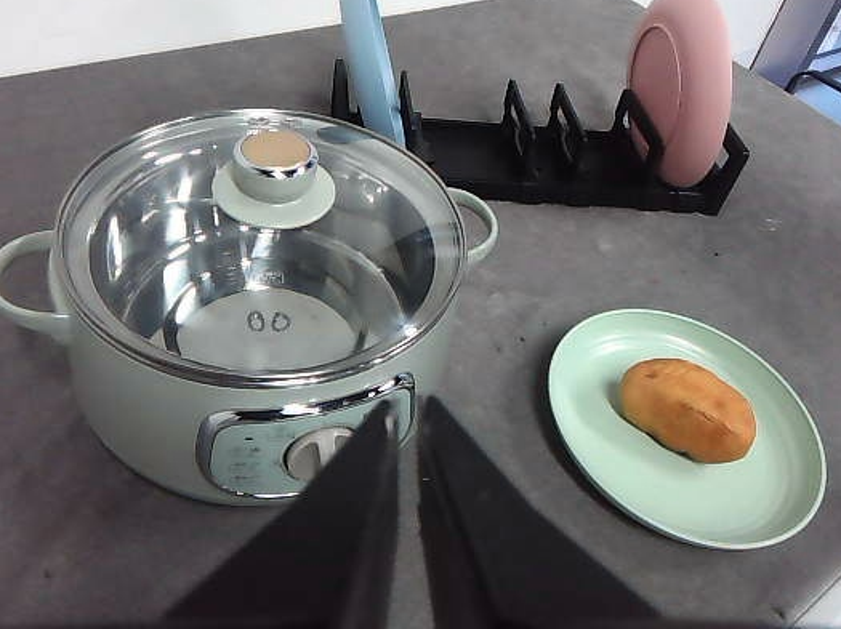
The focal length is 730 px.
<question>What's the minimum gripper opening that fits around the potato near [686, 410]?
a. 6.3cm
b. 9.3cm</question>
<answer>a</answer>
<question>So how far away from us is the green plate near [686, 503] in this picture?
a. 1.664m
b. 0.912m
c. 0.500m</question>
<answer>c</answer>
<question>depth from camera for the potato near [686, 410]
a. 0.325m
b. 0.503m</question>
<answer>b</answer>
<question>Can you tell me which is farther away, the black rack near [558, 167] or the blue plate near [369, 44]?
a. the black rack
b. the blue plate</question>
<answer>a</answer>
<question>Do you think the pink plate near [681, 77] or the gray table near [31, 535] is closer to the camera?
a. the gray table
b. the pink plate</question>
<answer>a</answer>
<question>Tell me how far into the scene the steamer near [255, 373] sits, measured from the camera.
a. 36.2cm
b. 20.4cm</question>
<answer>a</answer>
